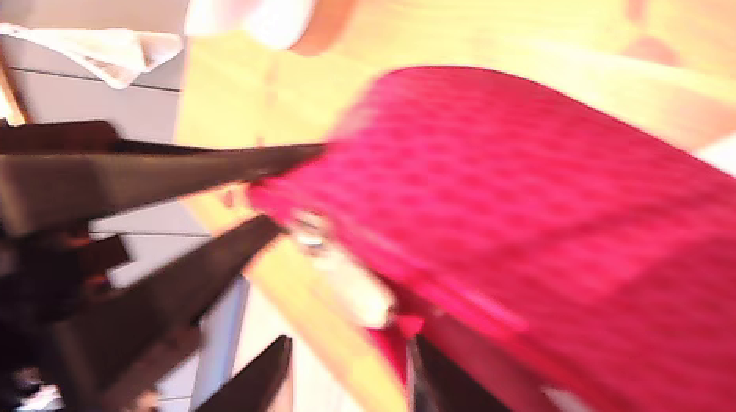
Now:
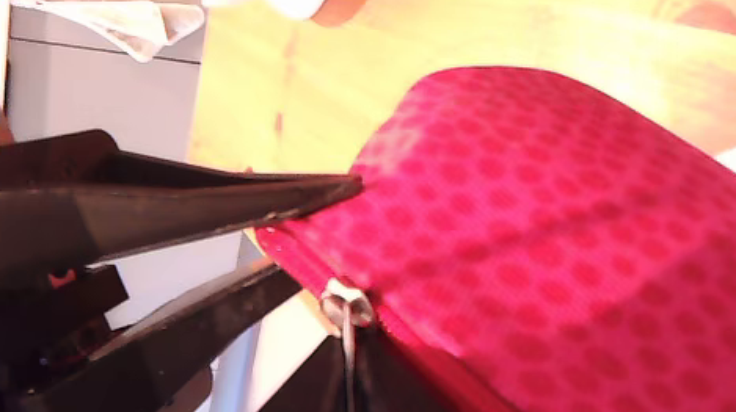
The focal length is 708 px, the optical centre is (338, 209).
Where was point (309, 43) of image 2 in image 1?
[289, 71]
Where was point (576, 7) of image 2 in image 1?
[533, 40]
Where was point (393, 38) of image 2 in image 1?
[367, 67]
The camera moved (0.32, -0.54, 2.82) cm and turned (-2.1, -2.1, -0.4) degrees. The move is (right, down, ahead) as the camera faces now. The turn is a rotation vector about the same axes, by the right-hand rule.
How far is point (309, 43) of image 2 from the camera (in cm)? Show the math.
Match in image 1: (289, 71)
Lens distortion: small
Corrected for the turn = (289, 71) rotated by (2.1, 2.1, 0.4) degrees = (316, 44)
Shift in x = 316 − 309 = 7 px, too small to triangulate
Depth by eye ≈ 60.2 cm
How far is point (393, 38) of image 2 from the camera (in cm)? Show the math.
Match in image 1: (367, 67)
Lens distortion: small
Corrected for the turn = (367, 67) rotated by (2.1, 2.1, 0.4) degrees = (394, 40)
Shift in y = 40 − 38 = 2 px, too small to triangulate
Depth by eye ≈ 48.8 cm
